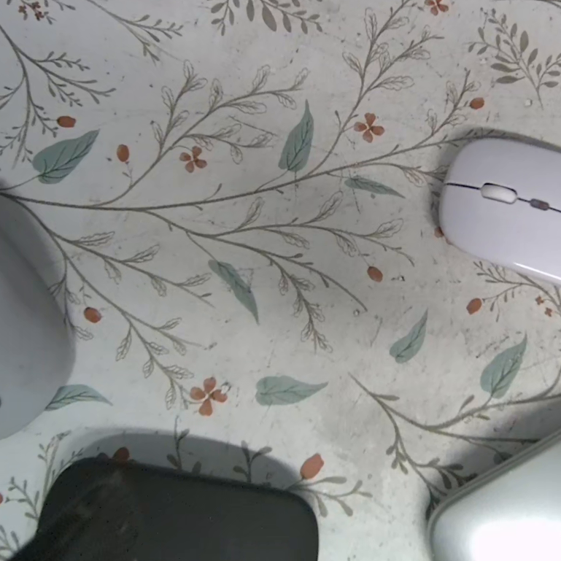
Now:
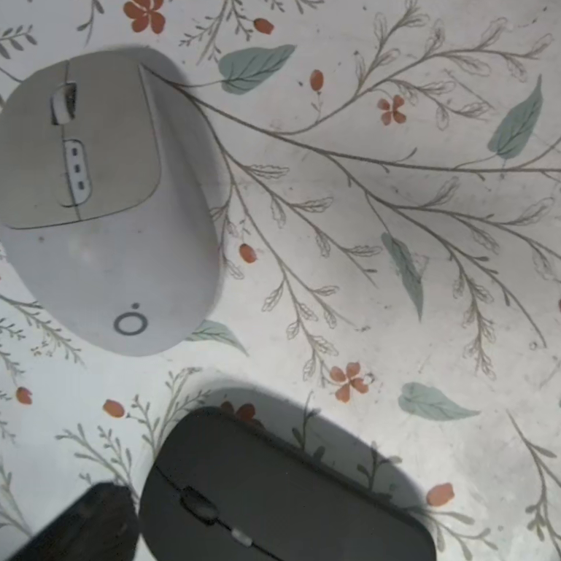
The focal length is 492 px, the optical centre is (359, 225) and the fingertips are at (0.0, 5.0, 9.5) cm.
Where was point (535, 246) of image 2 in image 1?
[337, 232]
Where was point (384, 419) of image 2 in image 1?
[247, 418]
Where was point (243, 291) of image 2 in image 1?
[95, 349]
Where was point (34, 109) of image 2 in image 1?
out of view
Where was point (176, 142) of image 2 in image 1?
[3, 237]
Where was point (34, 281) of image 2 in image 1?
out of view
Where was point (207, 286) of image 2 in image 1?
[57, 353]
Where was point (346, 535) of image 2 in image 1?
[228, 528]
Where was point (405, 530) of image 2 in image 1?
[284, 506]
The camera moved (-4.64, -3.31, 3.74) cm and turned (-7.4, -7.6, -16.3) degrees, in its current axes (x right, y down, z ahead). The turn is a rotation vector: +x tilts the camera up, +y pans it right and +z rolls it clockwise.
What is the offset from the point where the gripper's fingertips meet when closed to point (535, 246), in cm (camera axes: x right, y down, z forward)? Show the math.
Match in image 1: (337, 232)
Lens distortion: small
Corrected for the turn = (337, 232) rotated by (7.4, 7.6, 16.3) degrees = (410, 172)
Shift in x = 410 - 535 = -125 px
Pixels from centre = 410 - 359 = 51 px
Depth = (focal length * move right - pixels from centre * move ahead) / shift = (492 * (-4.64) - 51 * 3.74) / (-125) = (-2282.88 - 190.74) / (-125) = -2473.62 / (-125) = 19.8 cm
Right of the camera = (x - centre x) * depth / focal length = (535 - 359) * 19.8 / 492 = 7.1 cm
Down from the camera = (y - centre y) * depth / focal length = (246 - 225) * 19.8 / 492 = 0.8 cm
From the fingertips = (right, down, depth) - fingertips = (7.1, 0.8, 19.8) - (0.0, 5.0, 9.5) = (7.1, -4.2, 10.3) cm
Between the fingers? no
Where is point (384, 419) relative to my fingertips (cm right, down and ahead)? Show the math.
Match in image 1: (247, 418)
Lens distortion: small
Corrected for the turn = (247, 418) rotated by (7.4, 7.6, 16.3) degrees = (278, 317)
Shift in x = 278 - 384 = -106 px
Pixels from centre = 278 - 359 = -81 px
Depth = (focal length * move right - pixels from centre * move ahead) / shift = (492 * (-4.64) - (-81) * 3.74) / (-106) = (-2282.88 - (-302.94)) / (-106) = -1979.94 / (-106) = 18.7 cm
Right of the camera ~ 0.9 cm
Down from the camera ~ 6.9 cm
From the fingertips = (right, down, depth) - fingertips = (0.9, 6.9, 18.7) - (0.0, 5.0, 9.5) = (0.9, 1.9, 9.2) cm
Between the fingers? no
